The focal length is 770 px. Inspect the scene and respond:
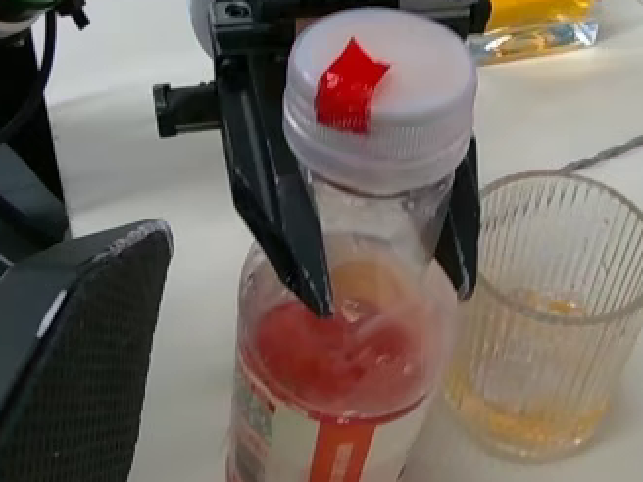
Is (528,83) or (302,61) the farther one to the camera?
(528,83)

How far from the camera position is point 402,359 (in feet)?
0.630

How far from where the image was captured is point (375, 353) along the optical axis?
0.190 meters

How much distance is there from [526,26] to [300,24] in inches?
12.09

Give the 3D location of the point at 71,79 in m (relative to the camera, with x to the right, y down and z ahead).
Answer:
(-0.151, -0.098, 0.467)

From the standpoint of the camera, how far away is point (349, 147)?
0.472 ft

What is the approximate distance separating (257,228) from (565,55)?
355 mm

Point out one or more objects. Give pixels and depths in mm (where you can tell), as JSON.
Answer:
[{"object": "cap", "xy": [377, 95], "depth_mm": 139}, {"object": "glass", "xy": [551, 308]}]

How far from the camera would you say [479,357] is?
0.276 m

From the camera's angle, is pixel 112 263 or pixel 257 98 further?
pixel 257 98

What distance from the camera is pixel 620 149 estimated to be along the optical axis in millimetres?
414

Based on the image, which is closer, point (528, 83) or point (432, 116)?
point (432, 116)

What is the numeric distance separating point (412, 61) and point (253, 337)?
0.274ft

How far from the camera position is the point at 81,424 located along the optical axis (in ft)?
0.245

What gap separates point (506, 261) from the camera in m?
0.284

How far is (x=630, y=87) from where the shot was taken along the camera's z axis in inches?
17.86

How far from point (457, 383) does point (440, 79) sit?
18.0cm

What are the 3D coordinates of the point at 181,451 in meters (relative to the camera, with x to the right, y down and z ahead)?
(-0.053, 0.080, 0.304)
